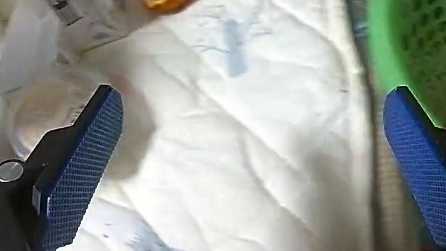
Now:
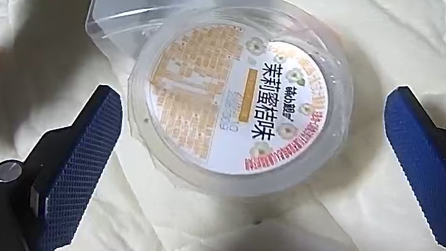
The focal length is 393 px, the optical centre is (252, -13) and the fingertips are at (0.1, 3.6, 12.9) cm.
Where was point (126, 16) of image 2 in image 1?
[10, 85]
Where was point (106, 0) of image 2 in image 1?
out of view
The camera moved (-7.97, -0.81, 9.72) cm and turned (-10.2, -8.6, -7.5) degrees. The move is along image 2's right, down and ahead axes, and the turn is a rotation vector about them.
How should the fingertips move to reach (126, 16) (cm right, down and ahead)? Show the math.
Match in image 1: (10, 85)
Lens distortion: too large to triangulate
Depth by eye ≈ 14.7 cm
Right of the camera ≈ -4.9 cm
Down from the camera ≈ 1.2 cm
Offset = (right, down, depth) − fingertips = (-4.9, 1.2, 14.7) − (0.1, 3.6, 12.9) = (-5.0, -2.4, 1.8) cm
If I closed now, would that point be between the fingertips? no
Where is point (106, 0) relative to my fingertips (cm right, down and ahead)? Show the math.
Match in image 1: out of view, so can't triangulate
Depth by eye ≈ 15.4 cm
Right of the camera ≈ -6.0 cm
Down from the camera ≈ 0.6 cm
Offset = (right, down, depth) − fingertips = (-6.0, 0.6, 15.4) − (0.1, 3.6, 12.9) = (-6.1, -3.0, 2.5) cm
If I closed now, would that point be between the fingertips? no
